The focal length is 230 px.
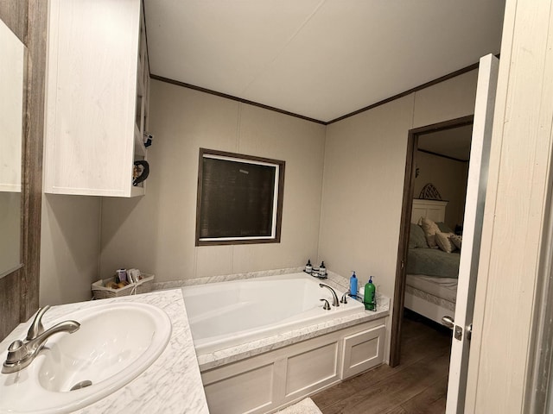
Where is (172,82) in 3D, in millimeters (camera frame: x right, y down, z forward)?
(-946, -1134, 2076)

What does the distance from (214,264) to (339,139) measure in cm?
203

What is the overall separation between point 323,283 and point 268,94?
2.08 m

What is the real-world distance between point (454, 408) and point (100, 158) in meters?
1.76

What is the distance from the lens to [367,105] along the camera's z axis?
93.5 inches

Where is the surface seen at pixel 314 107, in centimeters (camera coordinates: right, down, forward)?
(42, -109, 250)

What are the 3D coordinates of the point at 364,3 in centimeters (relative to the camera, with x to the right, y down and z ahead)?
(46, -106, 119)

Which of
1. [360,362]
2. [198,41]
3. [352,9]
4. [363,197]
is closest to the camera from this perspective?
[352,9]

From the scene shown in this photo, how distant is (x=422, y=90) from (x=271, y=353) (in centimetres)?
239

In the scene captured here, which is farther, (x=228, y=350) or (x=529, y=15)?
(x=228, y=350)

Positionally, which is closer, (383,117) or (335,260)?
(383,117)

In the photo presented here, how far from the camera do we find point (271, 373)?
1.55 m

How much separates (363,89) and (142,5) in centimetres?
172

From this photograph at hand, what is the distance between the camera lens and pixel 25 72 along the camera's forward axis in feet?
2.74

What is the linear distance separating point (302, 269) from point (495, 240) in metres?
2.38

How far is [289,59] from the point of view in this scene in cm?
170

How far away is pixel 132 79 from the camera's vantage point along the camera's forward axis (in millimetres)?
1097

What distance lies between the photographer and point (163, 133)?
6.83 feet

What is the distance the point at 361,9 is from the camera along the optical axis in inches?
48.4

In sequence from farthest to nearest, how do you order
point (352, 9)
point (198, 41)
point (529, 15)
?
point (198, 41) → point (352, 9) → point (529, 15)

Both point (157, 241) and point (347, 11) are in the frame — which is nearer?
point (347, 11)

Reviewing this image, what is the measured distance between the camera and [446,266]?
2740mm

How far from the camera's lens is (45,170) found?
1.00 m
